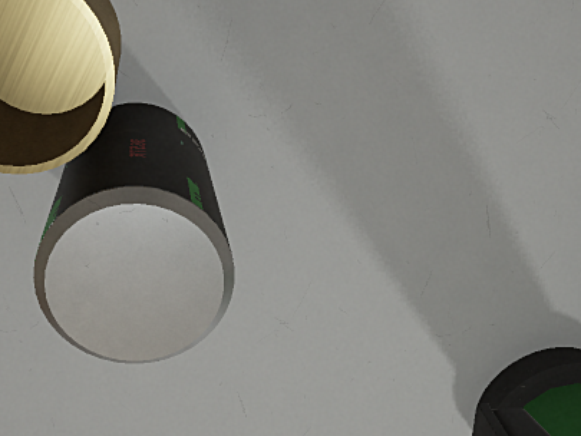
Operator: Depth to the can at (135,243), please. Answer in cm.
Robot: It's 20.7 cm away.
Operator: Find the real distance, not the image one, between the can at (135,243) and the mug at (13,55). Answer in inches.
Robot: ~5.3 in
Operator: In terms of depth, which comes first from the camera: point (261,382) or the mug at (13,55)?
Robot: The mug at (13,55), by the look of it.
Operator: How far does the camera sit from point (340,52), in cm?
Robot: About 32.2 cm from the camera.
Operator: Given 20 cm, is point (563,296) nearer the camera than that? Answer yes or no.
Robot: no
